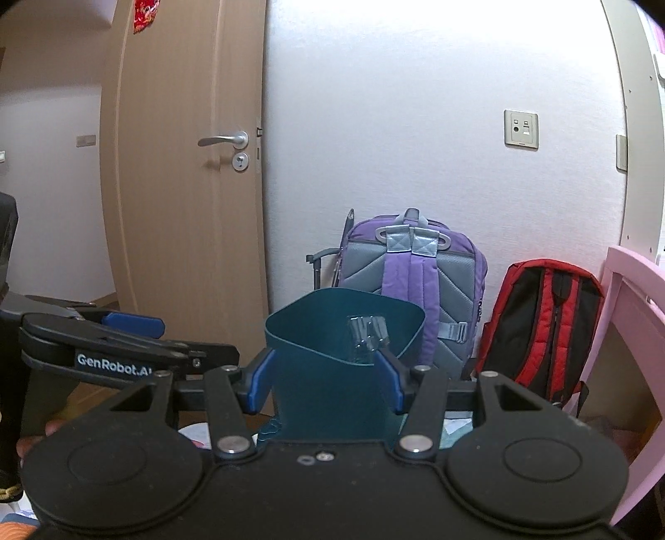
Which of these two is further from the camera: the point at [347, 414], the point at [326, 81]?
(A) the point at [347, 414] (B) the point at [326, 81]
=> B
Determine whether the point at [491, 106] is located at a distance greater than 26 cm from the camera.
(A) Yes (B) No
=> A
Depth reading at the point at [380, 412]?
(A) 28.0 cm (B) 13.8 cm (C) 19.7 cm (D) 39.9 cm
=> D
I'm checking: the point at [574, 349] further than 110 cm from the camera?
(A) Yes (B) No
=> B
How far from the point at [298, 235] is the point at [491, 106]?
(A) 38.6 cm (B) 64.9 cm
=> B
